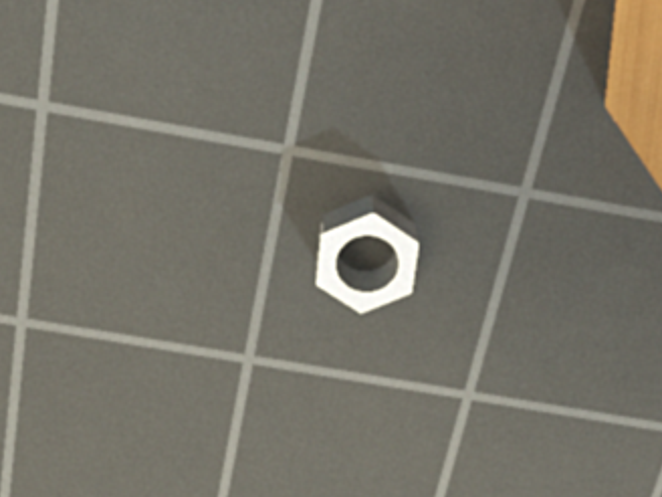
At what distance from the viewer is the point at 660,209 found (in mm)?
206

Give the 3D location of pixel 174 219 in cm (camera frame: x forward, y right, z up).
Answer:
(20.7, -2.7, 0.5)

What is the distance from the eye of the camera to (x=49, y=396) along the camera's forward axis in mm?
222

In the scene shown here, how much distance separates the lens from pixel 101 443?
226 mm

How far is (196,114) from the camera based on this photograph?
199 mm

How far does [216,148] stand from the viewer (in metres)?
0.201

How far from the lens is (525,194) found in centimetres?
20.5

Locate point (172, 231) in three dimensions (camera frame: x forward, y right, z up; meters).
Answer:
(0.208, -0.027, 0.003)

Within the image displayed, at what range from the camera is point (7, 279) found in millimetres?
211

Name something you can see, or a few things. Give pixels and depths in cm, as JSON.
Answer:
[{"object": "nut", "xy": [380, 279], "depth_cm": 20.7}]

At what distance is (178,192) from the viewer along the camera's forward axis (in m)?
0.205
